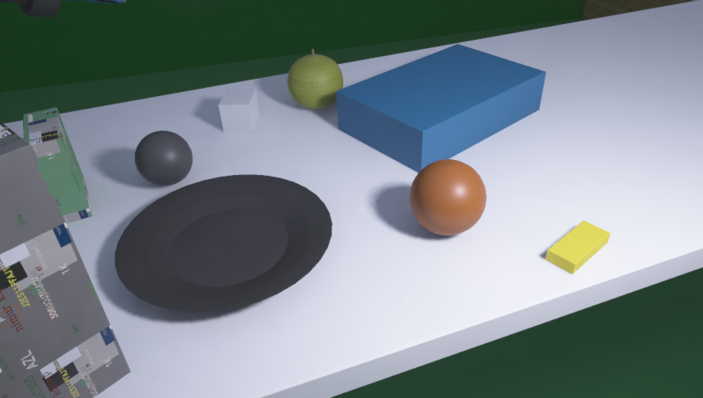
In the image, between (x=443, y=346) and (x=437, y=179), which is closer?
(x=443, y=346)

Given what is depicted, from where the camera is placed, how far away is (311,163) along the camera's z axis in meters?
0.594

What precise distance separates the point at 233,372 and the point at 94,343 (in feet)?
0.300

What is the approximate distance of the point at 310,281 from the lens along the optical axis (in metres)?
0.446

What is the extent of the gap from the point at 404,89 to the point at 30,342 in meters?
0.446

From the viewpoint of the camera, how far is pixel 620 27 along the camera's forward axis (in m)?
0.908

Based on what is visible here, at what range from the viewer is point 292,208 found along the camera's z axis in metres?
0.511

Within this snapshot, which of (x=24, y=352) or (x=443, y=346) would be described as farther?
(x=443, y=346)

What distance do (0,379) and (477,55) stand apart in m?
0.601

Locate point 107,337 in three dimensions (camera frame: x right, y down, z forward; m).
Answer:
(-0.158, 0.090, 0.352)

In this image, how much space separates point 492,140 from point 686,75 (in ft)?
1.117

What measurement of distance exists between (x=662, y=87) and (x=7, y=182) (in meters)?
0.747

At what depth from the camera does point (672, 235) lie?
0.476 metres

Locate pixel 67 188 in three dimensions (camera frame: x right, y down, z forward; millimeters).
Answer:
(-264, -10, 504)

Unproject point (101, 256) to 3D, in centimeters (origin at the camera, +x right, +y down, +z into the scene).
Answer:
(-22.1, 5.1, 48.1)

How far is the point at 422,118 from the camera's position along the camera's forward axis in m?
0.562

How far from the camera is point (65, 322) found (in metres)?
0.325

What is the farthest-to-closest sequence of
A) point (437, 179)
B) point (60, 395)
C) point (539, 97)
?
point (539, 97) → point (437, 179) → point (60, 395)

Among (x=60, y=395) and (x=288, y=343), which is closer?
(x=60, y=395)

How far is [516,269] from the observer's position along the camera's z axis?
0.448 metres

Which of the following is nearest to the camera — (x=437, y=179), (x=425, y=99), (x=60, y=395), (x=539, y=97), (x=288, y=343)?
(x=60, y=395)

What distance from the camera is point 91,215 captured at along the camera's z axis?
528 millimetres

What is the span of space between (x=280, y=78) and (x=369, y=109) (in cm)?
24.4
